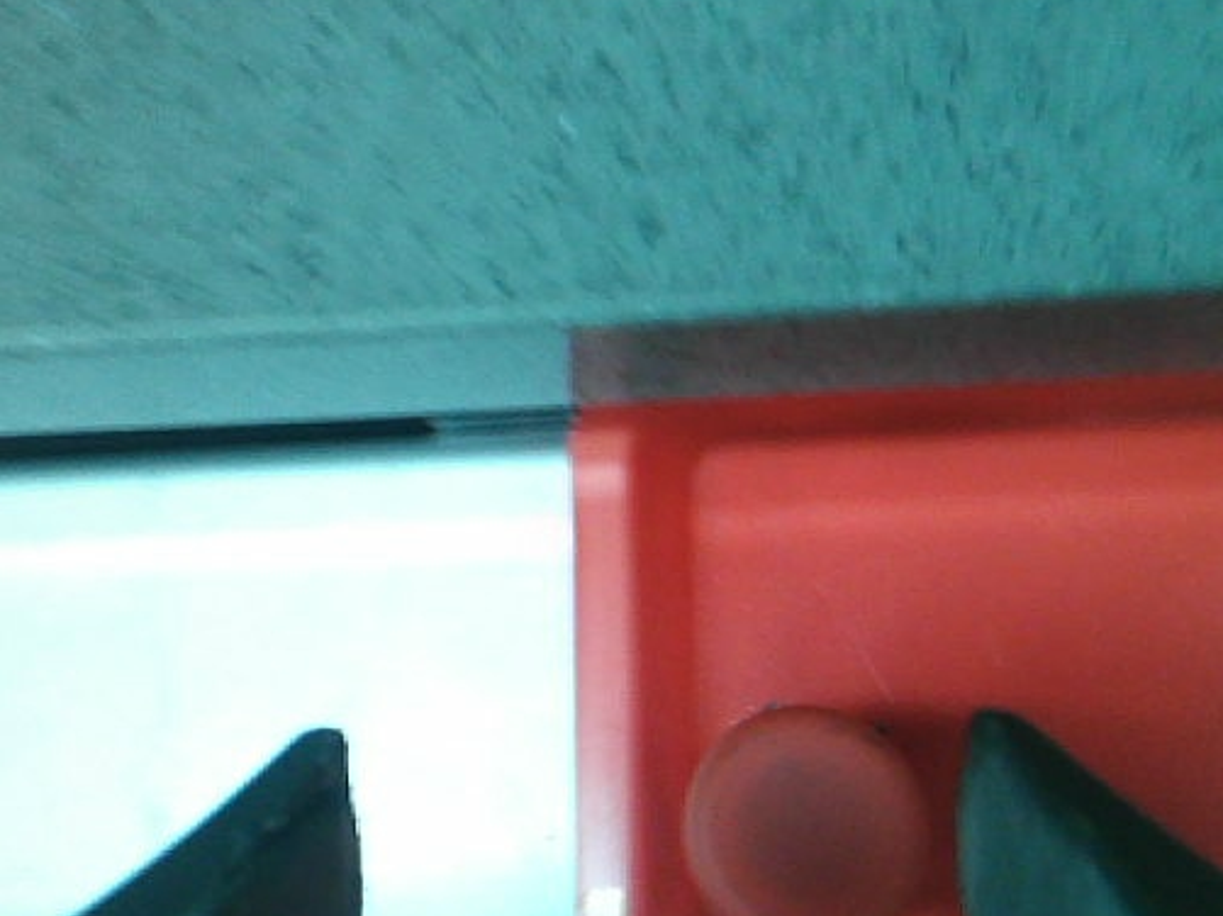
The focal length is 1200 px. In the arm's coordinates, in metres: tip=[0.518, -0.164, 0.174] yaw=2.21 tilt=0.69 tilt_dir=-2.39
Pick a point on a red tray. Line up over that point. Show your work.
Red tray: at (1182, 573)
Spot straight below the gripper: (730, 843)
Error right in the image: about 0.099 m
Error up in the image: about 0.058 m
Image right, in the arm's axes = (cos(yaw), sin(yaw)) = (cos(2.21), sin(2.21)) = (-0.597, 0.803)
Image up, in the arm's axes = (-sin(yaw), cos(yaw)) = (-0.803, -0.597)
Move = error right * image right + error up * image up = 0.099 * (-0.597, 0.803) + 0.058 * (-0.803, -0.597) = (-0.106, 0.045) m
Target = tip + move = (0.518, -0.164) + (-0.106, 0.045) = (0.412, -0.119) m
Length of the move = sqrt((-0.106)^2 + 0.045^2) = 0.115 m
Lined up before moving (within 0.02 m)? 0.115 >= 0.02, so no
